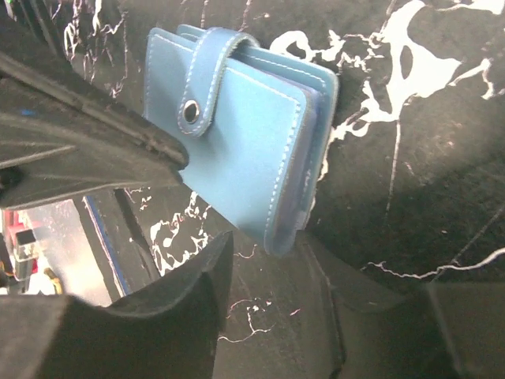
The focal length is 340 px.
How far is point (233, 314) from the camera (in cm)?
21.1
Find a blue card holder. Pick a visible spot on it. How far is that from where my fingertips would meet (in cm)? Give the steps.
Where the fingertips would meet: pixel (264, 237), depth ≈ 14.9 cm
Blue card holder: pixel (241, 100), depth ≈ 12.9 cm
Ahead = object depth − fingertip depth = 12.9 − 14.9 = -2.0 cm
Right of the fingertips ≈ -0.8 cm
Down from the fingertips ≈ -5.4 cm
Distance = √(ahead² + right² + down²) = √((-2.0)² + (-0.8)² + (-5.4)²) = 5.8 cm
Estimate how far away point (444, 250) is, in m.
0.110
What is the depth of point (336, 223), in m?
0.139
